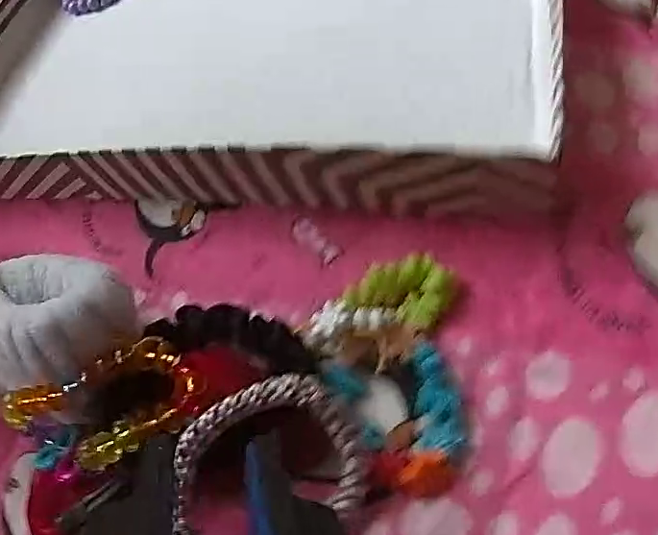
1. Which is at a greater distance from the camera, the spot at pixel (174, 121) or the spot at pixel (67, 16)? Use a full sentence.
From the camera's viewpoint, the farther of the spot at pixel (174, 121) and the spot at pixel (67, 16) is the spot at pixel (67, 16).
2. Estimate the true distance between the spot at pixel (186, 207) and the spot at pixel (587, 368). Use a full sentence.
The spot at pixel (186, 207) and the spot at pixel (587, 368) sit about 16.0 centimeters from each other.
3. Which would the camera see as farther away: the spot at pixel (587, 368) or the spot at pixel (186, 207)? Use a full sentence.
Between the spot at pixel (587, 368) and the spot at pixel (186, 207), the one lying at greater depth is the spot at pixel (186, 207).
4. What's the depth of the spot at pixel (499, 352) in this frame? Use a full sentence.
The camera sees the spot at pixel (499, 352) at a depth of 17.2 centimeters.
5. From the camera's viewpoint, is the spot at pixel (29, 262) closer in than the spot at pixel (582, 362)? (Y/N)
N
